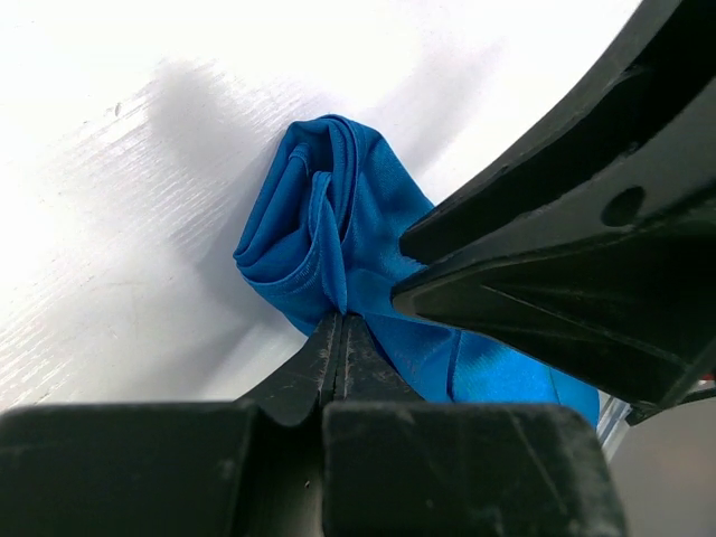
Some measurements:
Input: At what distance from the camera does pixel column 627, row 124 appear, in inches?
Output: Close to 4.0 in.
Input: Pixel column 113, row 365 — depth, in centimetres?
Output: That's 14.6 cm.
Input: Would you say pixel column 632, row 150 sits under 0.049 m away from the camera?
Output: no
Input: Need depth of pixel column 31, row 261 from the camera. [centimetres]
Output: Roughly 13.1 cm from the viewpoint.
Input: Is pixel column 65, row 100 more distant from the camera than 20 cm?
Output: no
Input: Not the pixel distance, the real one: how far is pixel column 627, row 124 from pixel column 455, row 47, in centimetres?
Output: Looks like 14.1 cm.
